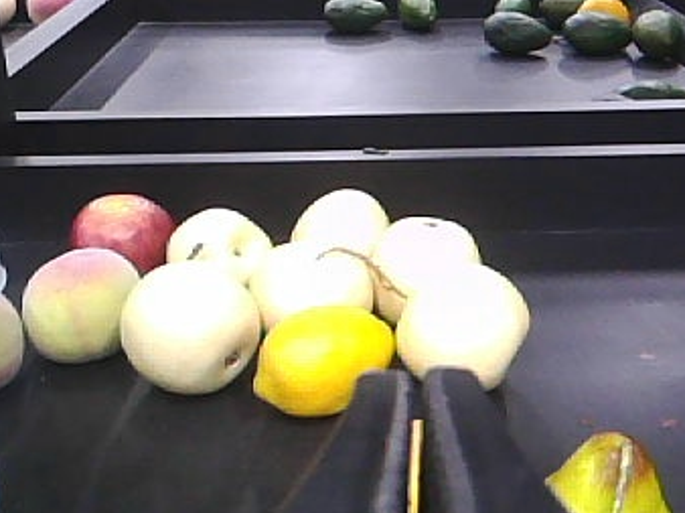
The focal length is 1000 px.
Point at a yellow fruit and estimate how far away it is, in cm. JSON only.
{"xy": [321, 347], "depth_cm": 59.8}
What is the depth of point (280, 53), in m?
1.44
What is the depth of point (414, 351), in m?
0.62
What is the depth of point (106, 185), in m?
0.85
